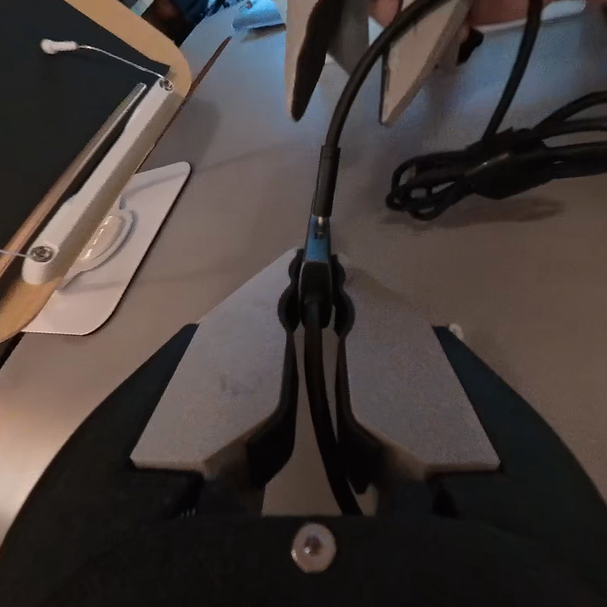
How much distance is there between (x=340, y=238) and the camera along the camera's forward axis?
26.4 cm

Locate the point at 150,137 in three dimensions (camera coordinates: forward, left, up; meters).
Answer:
(0.323, 0.132, 0.145)

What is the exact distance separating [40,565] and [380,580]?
47mm

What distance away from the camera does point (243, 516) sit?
5.7 centimetres

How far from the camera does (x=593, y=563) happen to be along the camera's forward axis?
5.2 cm

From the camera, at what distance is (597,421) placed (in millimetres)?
146

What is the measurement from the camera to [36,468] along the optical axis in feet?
0.95

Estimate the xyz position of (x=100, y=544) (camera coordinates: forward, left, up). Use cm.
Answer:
(5.6, 2.9, -3.5)

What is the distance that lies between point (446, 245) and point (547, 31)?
0.696ft

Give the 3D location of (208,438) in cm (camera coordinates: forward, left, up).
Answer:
(6.9, 1.7, -2.4)

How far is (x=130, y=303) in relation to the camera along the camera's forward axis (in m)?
0.35

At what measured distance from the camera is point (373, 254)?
0.24 meters

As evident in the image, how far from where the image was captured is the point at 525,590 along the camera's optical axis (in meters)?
0.05

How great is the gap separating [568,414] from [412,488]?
132 mm

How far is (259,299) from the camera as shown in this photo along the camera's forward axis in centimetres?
10.5

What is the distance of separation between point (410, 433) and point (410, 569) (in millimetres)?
23
